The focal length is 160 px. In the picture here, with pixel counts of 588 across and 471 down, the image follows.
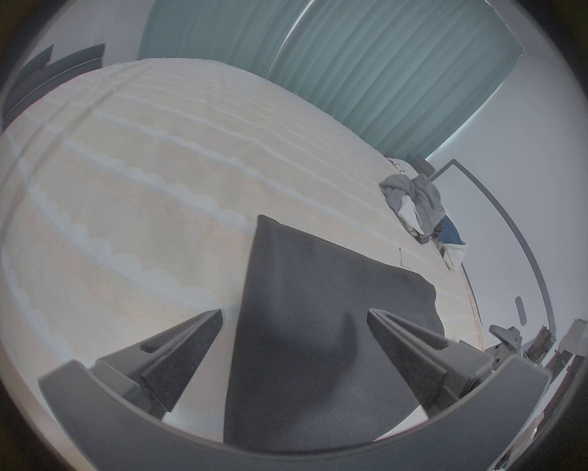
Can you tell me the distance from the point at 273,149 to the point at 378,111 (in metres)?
1.48

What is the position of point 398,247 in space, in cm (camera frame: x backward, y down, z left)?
(-28.8, 2.5, -21.4)

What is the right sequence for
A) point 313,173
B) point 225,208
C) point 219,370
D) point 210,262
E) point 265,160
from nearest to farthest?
point 219,370 → point 210,262 → point 225,208 → point 265,160 → point 313,173

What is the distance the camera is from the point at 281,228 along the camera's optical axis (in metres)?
0.14

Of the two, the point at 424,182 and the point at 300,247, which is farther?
the point at 424,182

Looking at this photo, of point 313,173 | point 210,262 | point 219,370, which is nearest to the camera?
point 219,370

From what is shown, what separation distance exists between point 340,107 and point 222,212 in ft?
5.03

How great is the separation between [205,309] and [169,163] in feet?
0.49

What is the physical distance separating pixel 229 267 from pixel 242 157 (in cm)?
15.2

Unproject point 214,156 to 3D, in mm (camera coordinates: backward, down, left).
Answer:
(-169, -96, 96)

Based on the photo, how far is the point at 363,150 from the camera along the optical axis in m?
0.73

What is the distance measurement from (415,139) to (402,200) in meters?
1.45

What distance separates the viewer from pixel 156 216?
0.338 feet

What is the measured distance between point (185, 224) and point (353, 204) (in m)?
0.26

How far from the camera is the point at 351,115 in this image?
115.0cm

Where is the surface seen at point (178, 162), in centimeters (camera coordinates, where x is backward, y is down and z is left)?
(-13.8, -7.8, 12.3)

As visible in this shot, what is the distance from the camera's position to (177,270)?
95mm

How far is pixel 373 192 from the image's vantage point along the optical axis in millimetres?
382

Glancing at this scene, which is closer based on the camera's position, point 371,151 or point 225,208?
point 225,208

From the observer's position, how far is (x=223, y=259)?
117 millimetres

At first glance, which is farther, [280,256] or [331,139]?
[331,139]

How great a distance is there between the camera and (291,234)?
5.79 inches

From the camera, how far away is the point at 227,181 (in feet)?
0.52
